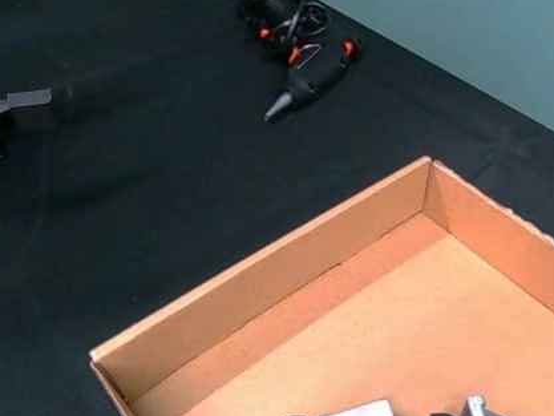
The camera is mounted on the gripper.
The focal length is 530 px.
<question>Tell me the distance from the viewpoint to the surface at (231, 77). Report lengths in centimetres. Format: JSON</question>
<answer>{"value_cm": 43.9}</answer>
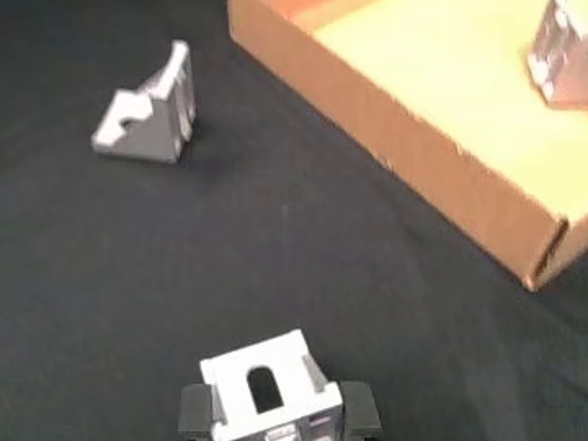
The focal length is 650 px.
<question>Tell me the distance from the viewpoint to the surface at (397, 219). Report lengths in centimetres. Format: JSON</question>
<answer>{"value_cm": 27.1}</answer>
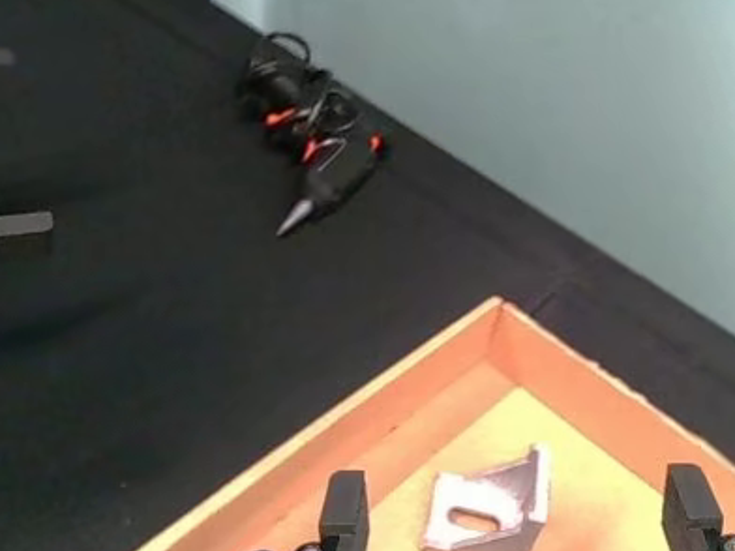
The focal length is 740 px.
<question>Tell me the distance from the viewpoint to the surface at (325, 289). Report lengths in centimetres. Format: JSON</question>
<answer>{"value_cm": 40.5}</answer>
